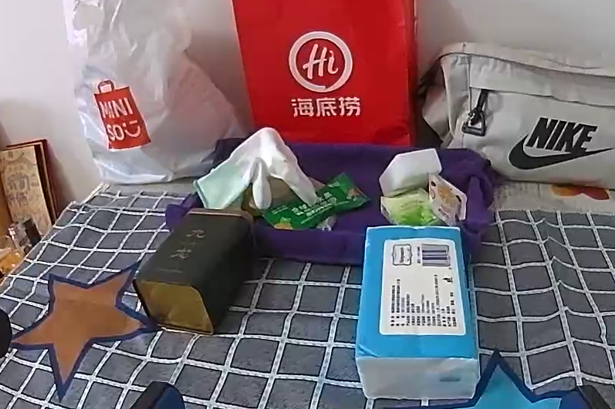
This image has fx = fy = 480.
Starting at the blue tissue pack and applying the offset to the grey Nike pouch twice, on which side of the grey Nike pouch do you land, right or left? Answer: right
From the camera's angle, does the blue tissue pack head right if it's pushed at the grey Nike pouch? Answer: yes
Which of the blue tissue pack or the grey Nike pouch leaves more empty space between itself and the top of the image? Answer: the blue tissue pack
